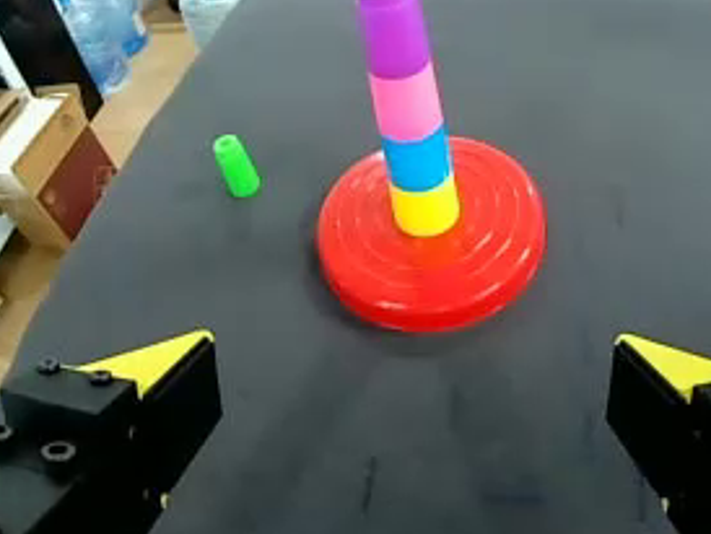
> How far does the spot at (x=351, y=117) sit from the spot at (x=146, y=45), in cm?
About 238.8 cm, straight-line.
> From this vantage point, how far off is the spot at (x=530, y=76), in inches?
Roughly 20.9 in.
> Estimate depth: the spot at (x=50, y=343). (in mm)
Estimated at 454 mm.
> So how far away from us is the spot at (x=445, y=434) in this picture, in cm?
The spot at (x=445, y=434) sits about 33.4 cm away.
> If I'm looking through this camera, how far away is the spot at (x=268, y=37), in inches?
28.3 in.
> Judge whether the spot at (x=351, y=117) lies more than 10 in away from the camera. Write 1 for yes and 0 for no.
1
